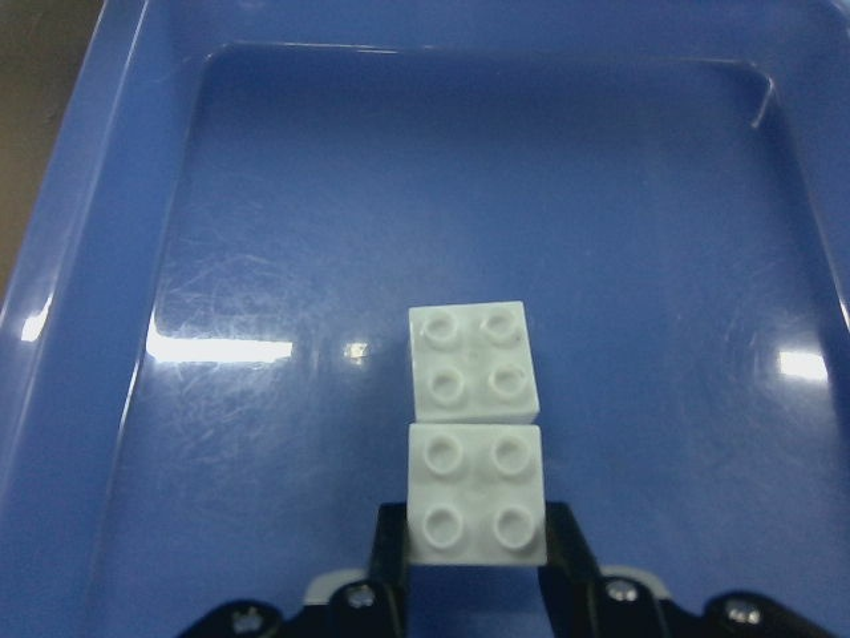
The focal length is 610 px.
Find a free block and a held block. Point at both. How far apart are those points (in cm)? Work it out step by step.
Free block: at (473, 356), depth ≈ 16.4 cm
Held block: at (477, 493), depth ≈ 14.4 cm
Offset across the image ≈ 3.1 cm
Depth offset = 16.4 - 14.4 = 2.0 cm
Straight-line distance = √(offset across the image² + depth offset²) = √(3.1² + 2.0²) = 3.7 cm
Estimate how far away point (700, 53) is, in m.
0.240
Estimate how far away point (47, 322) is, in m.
0.155
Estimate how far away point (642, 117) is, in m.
0.228
